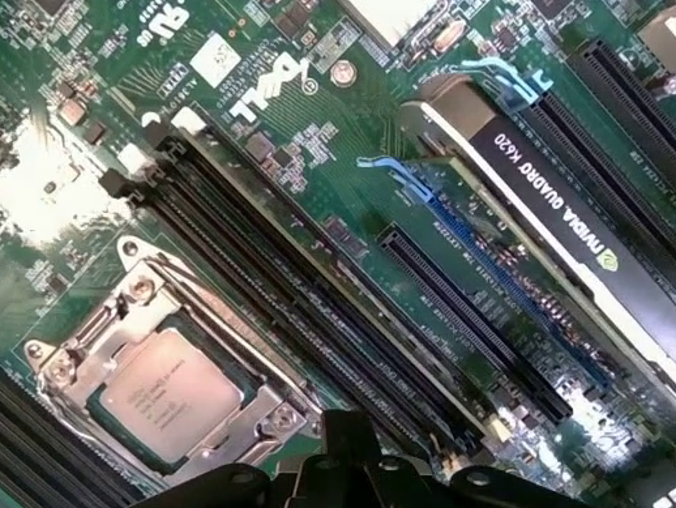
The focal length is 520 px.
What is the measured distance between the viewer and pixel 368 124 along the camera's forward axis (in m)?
0.170

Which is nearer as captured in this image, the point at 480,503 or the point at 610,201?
the point at 480,503

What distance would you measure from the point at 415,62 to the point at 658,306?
10.0cm

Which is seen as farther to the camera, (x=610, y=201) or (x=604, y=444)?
(x=604, y=444)

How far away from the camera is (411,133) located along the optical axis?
0.449ft

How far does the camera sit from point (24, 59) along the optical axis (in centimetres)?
16.5

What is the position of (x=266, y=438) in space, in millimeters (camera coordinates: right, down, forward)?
(-26, 68, 186)

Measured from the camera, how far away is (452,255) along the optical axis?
0.588ft

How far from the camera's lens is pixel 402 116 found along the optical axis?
0.129 metres

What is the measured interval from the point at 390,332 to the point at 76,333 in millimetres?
114

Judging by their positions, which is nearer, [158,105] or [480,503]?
[480,503]

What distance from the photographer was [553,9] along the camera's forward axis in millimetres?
164

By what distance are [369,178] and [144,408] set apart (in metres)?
0.115

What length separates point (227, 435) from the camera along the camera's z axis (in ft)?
0.605

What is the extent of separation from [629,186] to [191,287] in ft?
0.479

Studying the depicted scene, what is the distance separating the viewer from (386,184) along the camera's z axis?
17.4 centimetres

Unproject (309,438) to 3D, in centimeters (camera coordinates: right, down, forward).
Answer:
(-1.1, 6.9, 19.0)

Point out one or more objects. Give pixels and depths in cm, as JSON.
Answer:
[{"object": "motherboard", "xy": [320, 142], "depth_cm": 17.1}, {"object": "cpu", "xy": [170, 398], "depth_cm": 18.1}]
